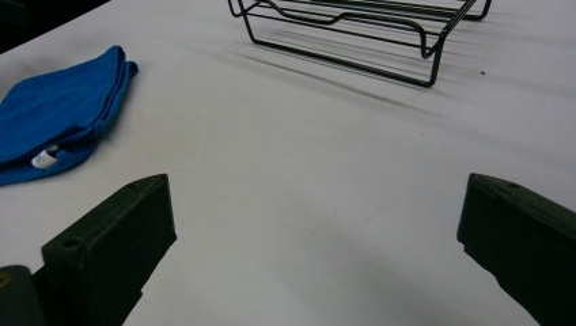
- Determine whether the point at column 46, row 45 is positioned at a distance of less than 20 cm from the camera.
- no
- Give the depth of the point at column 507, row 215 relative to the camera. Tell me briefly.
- Around 7.2 cm.
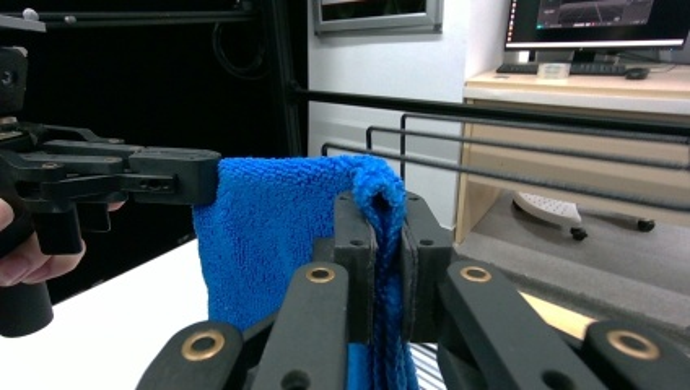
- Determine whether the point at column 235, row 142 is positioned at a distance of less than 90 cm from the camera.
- no
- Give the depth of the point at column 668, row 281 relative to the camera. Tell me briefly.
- Around 132.3 cm.
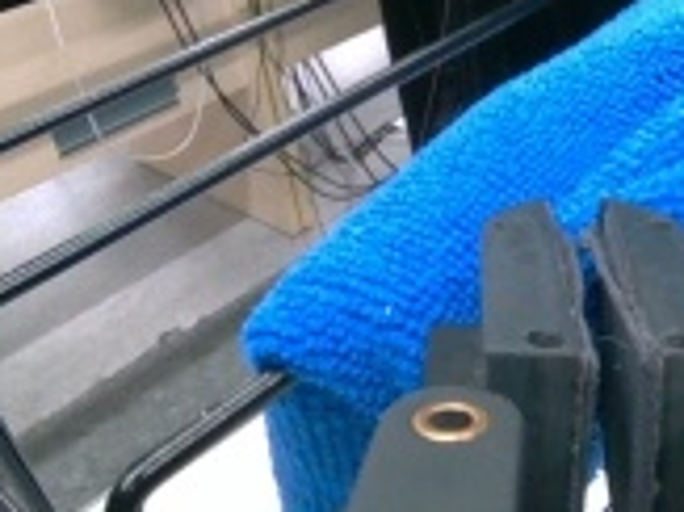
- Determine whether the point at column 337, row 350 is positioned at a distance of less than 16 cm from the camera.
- yes
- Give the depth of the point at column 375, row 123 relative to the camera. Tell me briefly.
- Around 196.2 cm.
